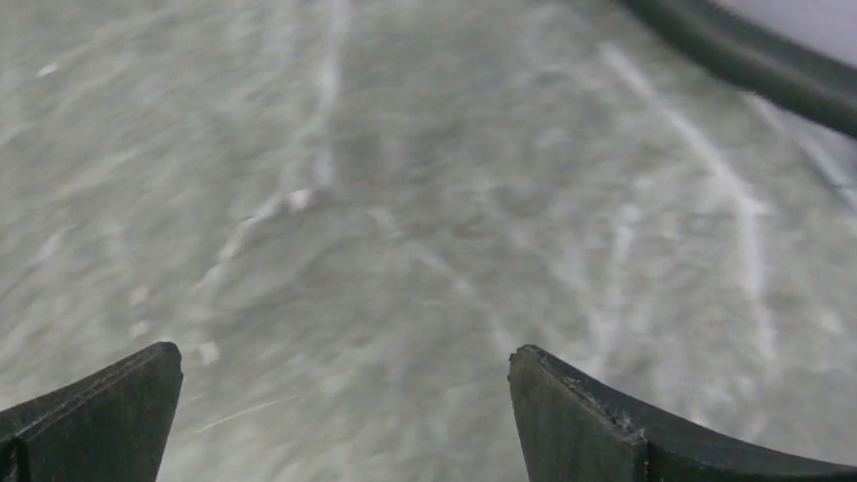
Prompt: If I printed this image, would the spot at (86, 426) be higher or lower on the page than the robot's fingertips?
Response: lower

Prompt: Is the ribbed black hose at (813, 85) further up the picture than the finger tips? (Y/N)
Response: Y

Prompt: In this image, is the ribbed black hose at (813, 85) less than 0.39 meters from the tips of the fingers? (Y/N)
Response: Y

